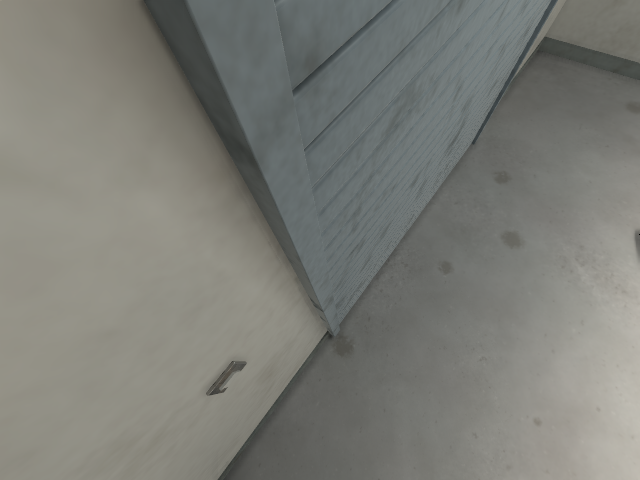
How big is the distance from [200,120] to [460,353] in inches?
75.58

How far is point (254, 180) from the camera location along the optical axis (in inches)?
11.54

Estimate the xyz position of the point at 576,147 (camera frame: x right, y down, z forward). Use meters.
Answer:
(2.103, -0.758, 2.232)

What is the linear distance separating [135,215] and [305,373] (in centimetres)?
171.3

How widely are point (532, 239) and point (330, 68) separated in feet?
7.340

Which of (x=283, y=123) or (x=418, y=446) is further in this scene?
(x=418, y=446)

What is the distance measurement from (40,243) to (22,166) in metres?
0.058

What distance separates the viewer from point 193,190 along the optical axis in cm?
27.1

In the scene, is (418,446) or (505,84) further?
(505,84)

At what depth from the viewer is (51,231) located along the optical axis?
0.627ft

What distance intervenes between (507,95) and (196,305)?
10.586 ft

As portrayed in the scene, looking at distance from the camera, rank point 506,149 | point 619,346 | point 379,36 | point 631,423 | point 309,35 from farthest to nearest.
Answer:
point 506,149 → point 619,346 → point 631,423 → point 379,36 → point 309,35

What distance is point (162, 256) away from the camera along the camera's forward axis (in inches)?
11.24

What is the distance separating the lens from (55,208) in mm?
185

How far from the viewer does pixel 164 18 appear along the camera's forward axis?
6.39 inches

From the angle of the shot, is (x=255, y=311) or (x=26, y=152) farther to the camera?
(x=255, y=311)

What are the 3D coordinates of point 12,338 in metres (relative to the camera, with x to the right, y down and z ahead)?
(-0.237, 0.076, 0.210)

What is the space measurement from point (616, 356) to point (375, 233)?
177.7cm

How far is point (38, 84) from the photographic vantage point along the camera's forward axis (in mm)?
148

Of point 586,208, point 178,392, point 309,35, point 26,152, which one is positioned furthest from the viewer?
point 586,208

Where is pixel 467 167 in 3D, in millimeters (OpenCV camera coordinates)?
(1217, -598, 2247)

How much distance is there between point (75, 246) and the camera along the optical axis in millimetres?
210

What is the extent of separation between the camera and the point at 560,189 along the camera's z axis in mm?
2087
